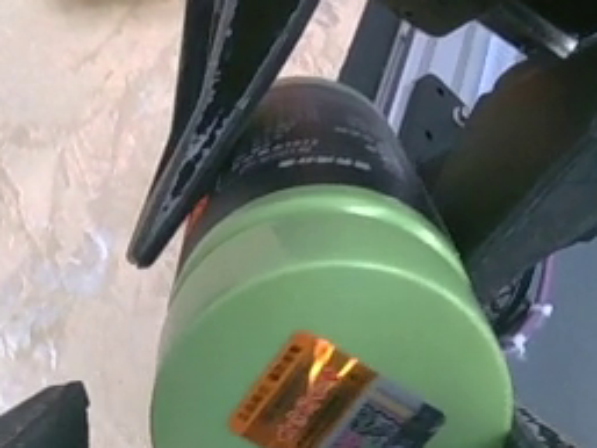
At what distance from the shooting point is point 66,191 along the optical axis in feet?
1.262

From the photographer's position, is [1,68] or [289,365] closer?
[289,365]

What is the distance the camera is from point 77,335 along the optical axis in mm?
365

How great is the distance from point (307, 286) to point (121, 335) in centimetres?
27.6

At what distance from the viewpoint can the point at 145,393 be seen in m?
0.377

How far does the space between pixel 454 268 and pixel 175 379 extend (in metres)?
0.042

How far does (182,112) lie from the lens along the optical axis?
17.9cm

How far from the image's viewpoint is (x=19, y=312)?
35.3 cm

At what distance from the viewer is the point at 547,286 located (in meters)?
0.586

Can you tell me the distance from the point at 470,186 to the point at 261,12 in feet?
0.208

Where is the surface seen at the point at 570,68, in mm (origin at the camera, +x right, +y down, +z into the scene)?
(54, -31, 178)

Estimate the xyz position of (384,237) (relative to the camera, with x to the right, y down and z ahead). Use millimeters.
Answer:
(12, 2, 124)

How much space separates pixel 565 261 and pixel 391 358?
0.529 metres

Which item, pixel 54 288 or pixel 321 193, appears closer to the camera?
pixel 321 193

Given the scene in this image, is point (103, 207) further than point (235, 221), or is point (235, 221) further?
point (103, 207)

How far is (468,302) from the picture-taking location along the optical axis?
12.0 cm

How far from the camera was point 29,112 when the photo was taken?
1.264ft

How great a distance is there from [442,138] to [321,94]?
376mm

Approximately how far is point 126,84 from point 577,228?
0.970ft

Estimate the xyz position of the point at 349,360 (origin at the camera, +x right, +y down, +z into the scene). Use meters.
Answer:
(0.007, 0.018, 0.120)

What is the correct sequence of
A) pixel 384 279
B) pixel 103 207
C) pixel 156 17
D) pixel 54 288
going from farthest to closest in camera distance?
pixel 156 17
pixel 103 207
pixel 54 288
pixel 384 279

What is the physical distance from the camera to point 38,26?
1.321 ft

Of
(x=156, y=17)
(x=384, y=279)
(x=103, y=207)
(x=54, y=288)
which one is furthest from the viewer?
(x=156, y=17)
